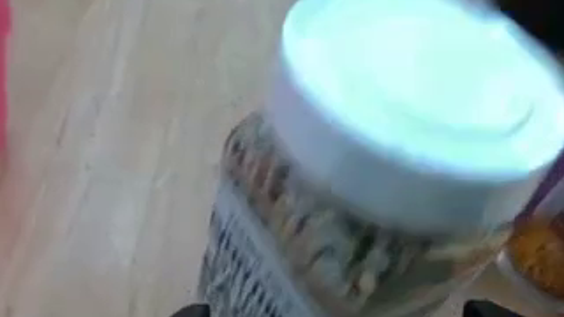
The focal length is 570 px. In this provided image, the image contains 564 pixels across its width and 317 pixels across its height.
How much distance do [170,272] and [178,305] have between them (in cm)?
1.2

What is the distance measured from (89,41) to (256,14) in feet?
0.279

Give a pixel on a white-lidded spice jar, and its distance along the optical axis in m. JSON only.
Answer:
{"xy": [372, 224], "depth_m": 0.086}

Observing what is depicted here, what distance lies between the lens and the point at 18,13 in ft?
0.827

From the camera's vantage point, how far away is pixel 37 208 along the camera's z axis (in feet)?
0.605

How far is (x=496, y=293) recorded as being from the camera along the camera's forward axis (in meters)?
0.197

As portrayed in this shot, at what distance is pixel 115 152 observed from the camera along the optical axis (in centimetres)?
20.9

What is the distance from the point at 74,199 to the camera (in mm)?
190

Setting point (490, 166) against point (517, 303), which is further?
point (517, 303)

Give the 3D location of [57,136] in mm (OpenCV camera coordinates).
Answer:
(-81, -8, 208)

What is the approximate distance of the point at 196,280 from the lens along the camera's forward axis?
0.179m

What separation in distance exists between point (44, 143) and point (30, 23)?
72 mm

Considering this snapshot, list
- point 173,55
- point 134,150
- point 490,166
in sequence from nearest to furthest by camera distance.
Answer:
point 490,166
point 134,150
point 173,55

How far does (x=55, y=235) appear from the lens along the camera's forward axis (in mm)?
179

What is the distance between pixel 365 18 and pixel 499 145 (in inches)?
1.19

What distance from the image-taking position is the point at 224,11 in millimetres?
289

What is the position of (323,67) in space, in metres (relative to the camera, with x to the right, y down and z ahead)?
(0.006, -0.013, 0.085)

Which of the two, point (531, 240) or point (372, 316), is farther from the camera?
point (531, 240)
